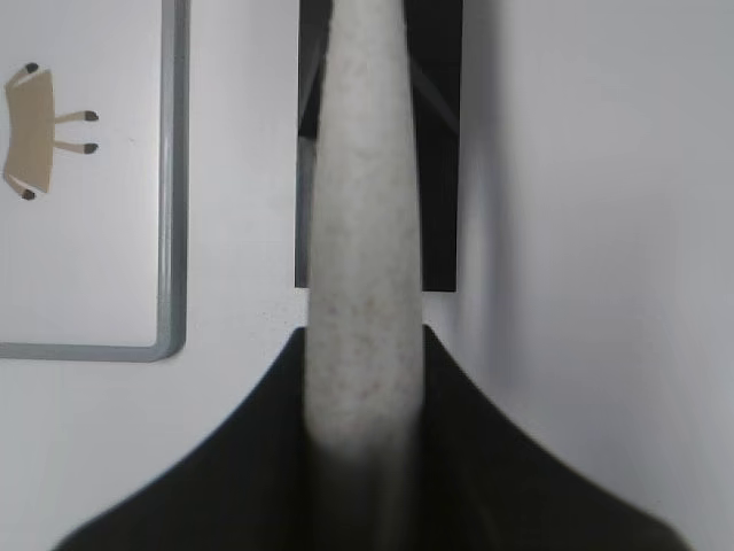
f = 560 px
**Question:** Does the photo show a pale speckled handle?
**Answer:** yes

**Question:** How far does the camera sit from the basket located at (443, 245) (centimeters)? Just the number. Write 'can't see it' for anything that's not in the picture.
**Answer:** can't see it

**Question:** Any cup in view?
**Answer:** no

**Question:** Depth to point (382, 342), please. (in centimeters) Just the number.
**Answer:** 8.0

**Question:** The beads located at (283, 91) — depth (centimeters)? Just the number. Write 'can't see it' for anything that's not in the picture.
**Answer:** can't see it

